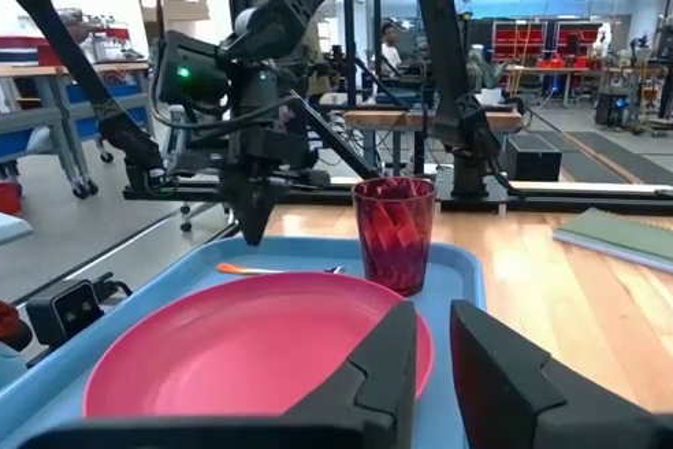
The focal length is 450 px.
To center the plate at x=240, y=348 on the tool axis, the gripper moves 14.9 centimeters left and 16.4 centimeters down.
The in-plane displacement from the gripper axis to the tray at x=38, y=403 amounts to 27.8 centimeters left and 16.8 centimeters down.
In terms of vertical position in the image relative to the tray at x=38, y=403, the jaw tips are further up.
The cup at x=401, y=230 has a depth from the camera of 45.2 centimeters.
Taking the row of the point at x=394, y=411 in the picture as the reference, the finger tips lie above it.
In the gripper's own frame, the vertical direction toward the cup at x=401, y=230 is down.
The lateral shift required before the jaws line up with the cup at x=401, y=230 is 0.7 centimeters left.
